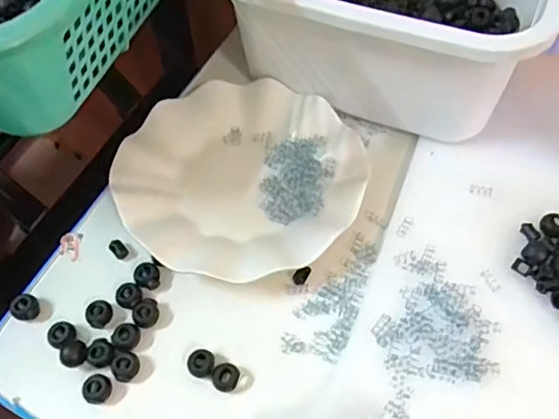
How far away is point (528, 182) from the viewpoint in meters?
0.421

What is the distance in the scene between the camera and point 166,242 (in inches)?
15.10

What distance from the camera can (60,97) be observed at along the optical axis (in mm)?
316

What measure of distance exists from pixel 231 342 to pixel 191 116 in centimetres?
19.3

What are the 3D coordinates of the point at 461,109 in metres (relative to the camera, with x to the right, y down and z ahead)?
(0.138, -0.076, 0.419)

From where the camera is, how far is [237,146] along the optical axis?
17.83 inches

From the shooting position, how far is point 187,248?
38.3 centimetres

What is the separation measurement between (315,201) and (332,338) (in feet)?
0.333

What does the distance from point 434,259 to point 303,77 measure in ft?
0.598

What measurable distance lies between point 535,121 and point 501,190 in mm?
88

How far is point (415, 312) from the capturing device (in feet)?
1.208

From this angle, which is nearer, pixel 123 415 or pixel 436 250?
pixel 123 415

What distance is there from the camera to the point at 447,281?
1.244 feet

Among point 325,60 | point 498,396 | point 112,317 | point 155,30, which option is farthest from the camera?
point 155,30

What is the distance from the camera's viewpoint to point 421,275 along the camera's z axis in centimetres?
38.1

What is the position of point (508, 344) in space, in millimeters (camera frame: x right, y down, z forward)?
(149, 88, 357)

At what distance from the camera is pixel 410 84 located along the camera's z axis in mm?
420

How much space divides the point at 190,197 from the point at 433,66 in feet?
0.674

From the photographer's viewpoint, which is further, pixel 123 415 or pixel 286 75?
pixel 286 75

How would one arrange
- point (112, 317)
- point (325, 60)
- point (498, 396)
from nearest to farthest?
1. point (498, 396)
2. point (112, 317)
3. point (325, 60)

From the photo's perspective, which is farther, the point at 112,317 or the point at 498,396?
the point at 112,317

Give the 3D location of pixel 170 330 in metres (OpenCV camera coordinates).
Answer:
(-0.075, 0.083, 0.375)

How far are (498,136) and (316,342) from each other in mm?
227
